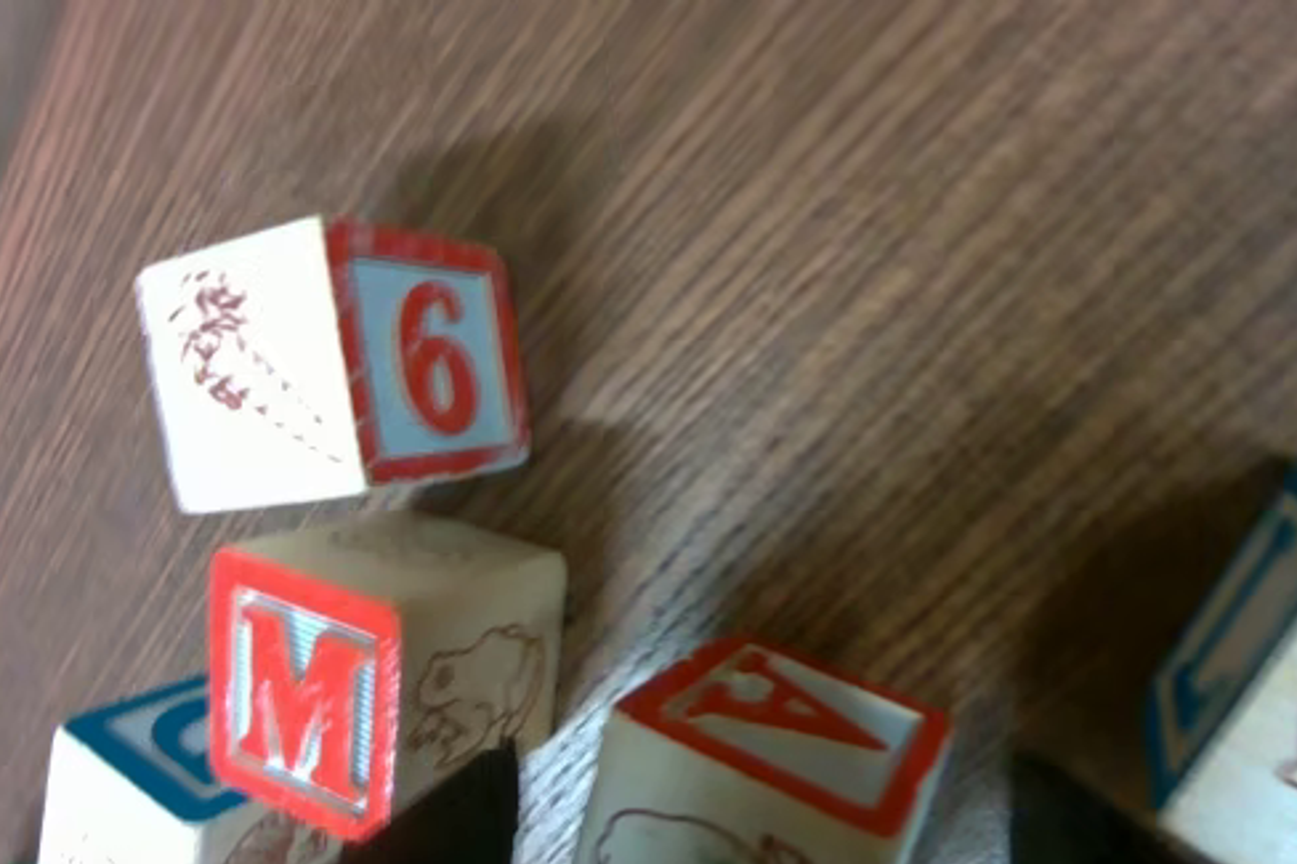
In this shot, the vertical image direction of the pale wooden alphabet-cube tower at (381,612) with respect to the pale wooden red-bordered cube at (333,344) is down.
With the camera unmoved, the horizontal direction the pale wooden alphabet-cube tower must move in to be centred is right.
